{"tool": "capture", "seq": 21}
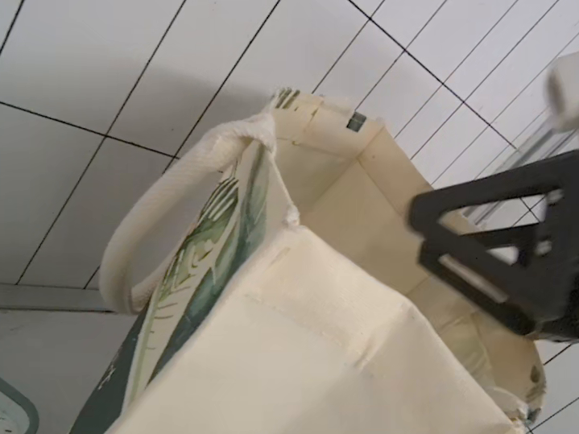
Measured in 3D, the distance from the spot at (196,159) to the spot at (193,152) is 0.003 m.
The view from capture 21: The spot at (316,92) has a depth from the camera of 0.463 m.
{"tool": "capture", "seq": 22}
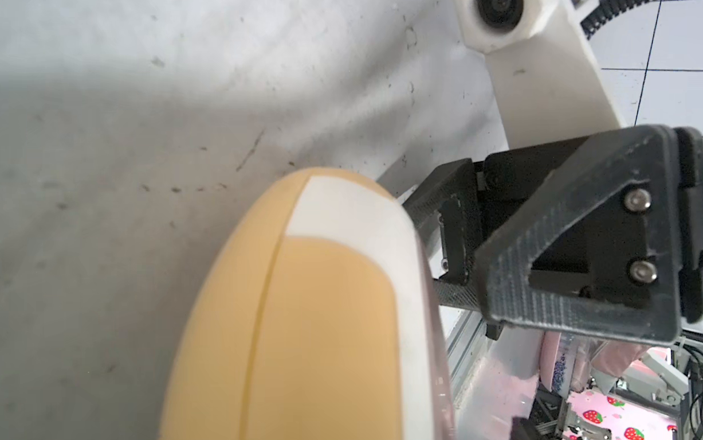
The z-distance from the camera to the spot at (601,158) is 0.114 m.
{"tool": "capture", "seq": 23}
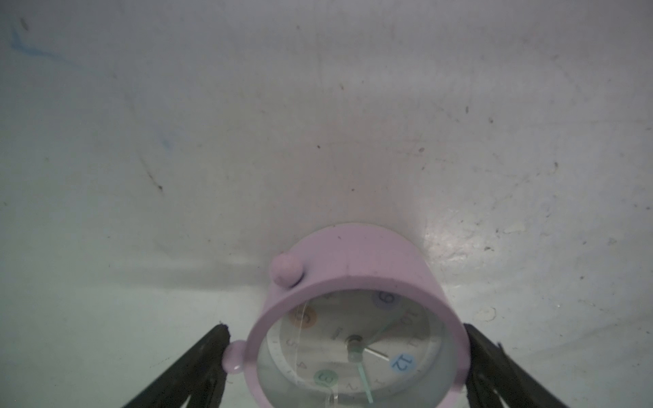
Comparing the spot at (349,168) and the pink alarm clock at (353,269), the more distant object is the spot at (349,168).
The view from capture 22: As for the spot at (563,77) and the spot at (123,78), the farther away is the spot at (563,77).
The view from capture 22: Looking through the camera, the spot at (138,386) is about 0.090 m away.
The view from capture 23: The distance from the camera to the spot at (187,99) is 0.083 m.
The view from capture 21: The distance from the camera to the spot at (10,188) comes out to 0.381 m.
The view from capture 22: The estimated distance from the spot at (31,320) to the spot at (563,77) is 0.171 m.
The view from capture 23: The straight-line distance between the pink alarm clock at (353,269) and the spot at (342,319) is 0.031 m.
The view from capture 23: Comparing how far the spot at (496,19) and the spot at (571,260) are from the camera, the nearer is the spot at (496,19).
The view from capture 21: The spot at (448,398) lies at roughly 0.179 m from the camera.
